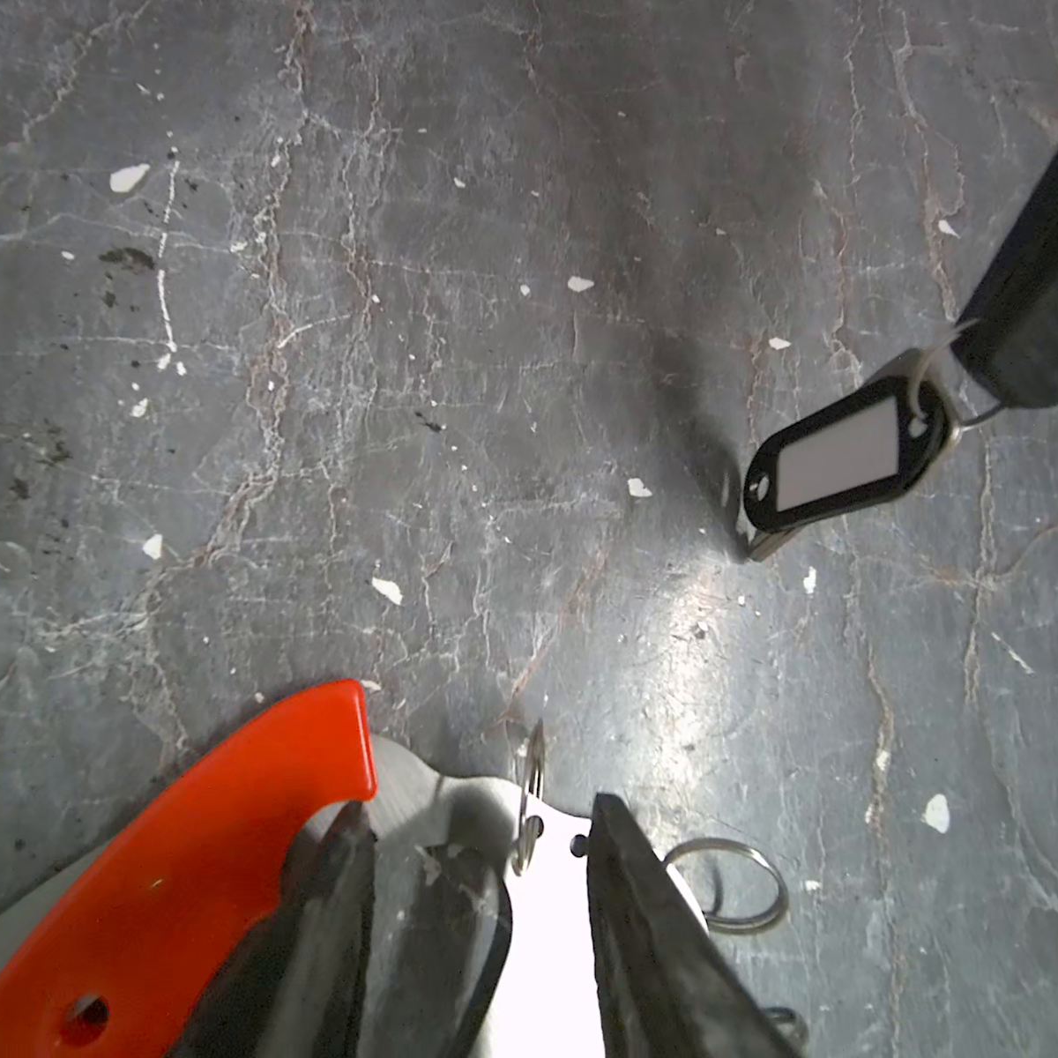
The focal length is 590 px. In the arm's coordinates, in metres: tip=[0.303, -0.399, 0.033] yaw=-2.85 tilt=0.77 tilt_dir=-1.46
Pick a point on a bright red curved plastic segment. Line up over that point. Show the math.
Bright red curved plastic segment: pixel (98, 989)
Going straight down, the gripper lands at: (458, 817)
Offset right in the image ≈ -0.057 m
Offset up in the image ≈ -0.018 m
Image right, in the arm's axes = (cos(yaw), sin(yaw)) = (cos(-2.85), sin(-2.85)) = (-0.958, -0.287)
Image up, in the arm's axes = (-sin(yaw), cos(yaw)) = (0.287, -0.958)
Move = offset right × image right + offset up × image up = -0.057 × (-0.958, -0.287) + (-0.018) × (0.287, -0.958) = (0.049, 0.034) m
Goal = tip + move = (0.303, -0.399) + (0.049, 0.034) = (0.352, -0.365) m
Length of the move = √(0.049² + 0.034²) = 0.060 m
Lined up already (within 0.02 m)? 0.060 ≥ 0.02, so no
